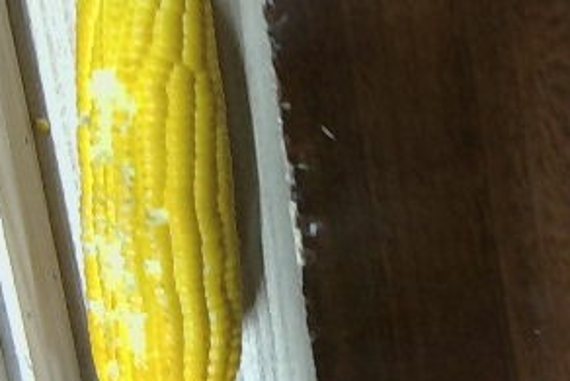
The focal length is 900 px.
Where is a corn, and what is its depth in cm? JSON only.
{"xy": [153, 137], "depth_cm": 27.5}
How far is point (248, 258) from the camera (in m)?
0.322
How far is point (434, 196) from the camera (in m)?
0.238
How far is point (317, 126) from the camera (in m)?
0.233
